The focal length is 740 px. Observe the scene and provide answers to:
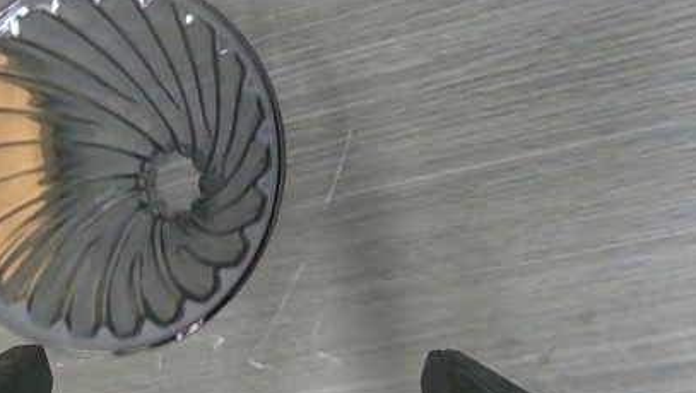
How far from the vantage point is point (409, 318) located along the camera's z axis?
27.6cm

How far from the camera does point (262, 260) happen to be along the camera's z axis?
282 millimetres

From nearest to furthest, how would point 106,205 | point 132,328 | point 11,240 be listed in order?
point 132,328
point 11,240
point 106,205

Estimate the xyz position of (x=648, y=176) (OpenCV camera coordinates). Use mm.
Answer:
(102, -6, 274)

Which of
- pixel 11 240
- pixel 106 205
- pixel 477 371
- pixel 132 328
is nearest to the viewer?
pixel 477 371

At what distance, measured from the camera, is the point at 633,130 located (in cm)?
27.5

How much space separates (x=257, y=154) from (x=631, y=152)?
13.9 centimetres

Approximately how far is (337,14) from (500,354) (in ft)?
0.457

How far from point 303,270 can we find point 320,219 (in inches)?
0.80

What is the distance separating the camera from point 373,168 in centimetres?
28.2

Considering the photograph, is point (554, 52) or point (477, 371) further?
point (554, 52)

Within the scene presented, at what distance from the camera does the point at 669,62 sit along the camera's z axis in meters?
0.276

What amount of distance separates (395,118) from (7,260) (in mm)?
146

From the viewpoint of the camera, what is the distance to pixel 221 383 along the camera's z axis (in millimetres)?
280

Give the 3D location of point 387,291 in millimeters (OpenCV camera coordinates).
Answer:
(14, 36, 277)

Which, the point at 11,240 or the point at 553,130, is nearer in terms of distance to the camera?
the point at 11,240

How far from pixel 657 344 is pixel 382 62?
0.457 feet

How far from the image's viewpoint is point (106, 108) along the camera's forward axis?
255 mm

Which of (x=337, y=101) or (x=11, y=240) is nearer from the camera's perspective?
(x=11, y=240)

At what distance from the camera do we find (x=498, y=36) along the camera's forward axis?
282 mm

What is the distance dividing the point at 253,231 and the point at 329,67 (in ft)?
0.337

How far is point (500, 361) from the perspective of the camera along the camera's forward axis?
272 millimetres

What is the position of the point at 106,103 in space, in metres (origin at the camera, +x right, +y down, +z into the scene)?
(-0.084, -0.032, 0.252)
